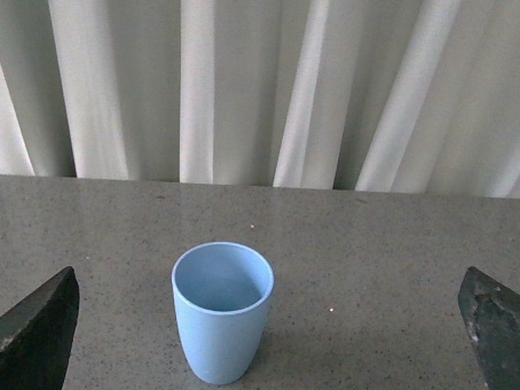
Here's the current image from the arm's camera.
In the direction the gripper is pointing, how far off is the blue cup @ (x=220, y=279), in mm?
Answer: Around 225mm
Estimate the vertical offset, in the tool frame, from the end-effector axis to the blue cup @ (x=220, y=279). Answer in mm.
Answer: Down by 196mm
